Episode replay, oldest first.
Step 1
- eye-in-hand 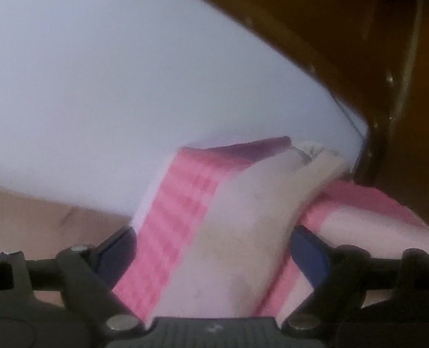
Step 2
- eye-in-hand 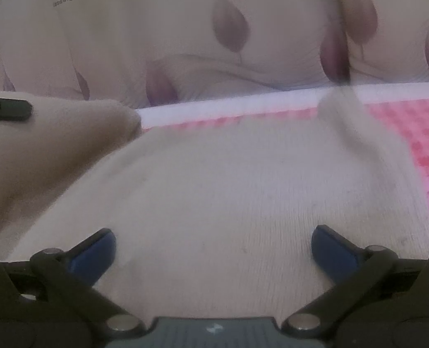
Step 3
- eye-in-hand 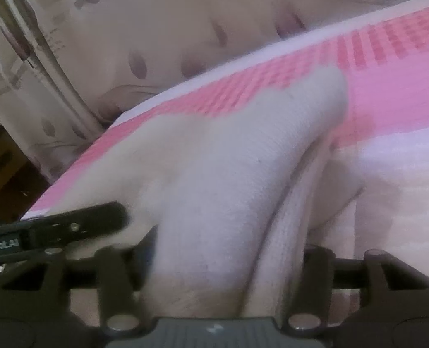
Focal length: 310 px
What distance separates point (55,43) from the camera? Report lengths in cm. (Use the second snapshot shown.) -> 47.0 cm.
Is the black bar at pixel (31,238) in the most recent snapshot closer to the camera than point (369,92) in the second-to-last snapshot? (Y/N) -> Y.
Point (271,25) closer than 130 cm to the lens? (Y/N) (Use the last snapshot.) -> Y.
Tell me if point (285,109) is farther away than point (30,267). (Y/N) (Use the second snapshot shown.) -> Y.
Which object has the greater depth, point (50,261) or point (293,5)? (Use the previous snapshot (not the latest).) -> Point (293,5).
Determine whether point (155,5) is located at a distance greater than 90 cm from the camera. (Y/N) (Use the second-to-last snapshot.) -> N.
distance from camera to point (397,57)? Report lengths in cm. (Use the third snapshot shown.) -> 27.2 cm.
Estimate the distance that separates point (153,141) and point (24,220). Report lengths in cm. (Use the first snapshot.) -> 23.4 cm.
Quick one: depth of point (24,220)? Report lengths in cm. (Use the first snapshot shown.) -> 38.7 cm.
